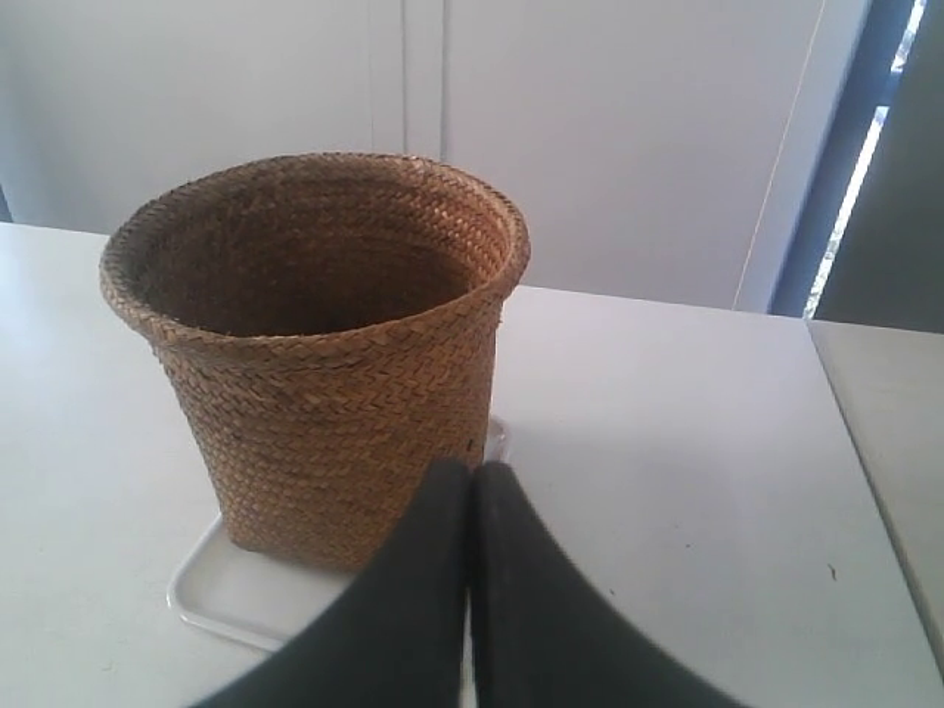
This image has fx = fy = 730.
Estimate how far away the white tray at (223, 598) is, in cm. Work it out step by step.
Real size ≈ 6.4 cm
Edge pixels: (234, 640), (270, 557)
Size in pixels = √((270 − 234)² + (640 − 557)²) = 90 px
Distance from the camera = focal length × real size / size in pixels = 730 × 6.4 / 90 = 51.9 cm
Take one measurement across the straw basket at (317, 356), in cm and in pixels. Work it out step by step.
Real size ≈ 24.1 cm
Edge pixels: (187, 420), (527, 241)
Size in pixels = √((527 − 187)² + (420 − 241)²) = 384 px
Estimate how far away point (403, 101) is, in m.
1.12
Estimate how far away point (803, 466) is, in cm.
62.4
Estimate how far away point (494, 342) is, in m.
0.48
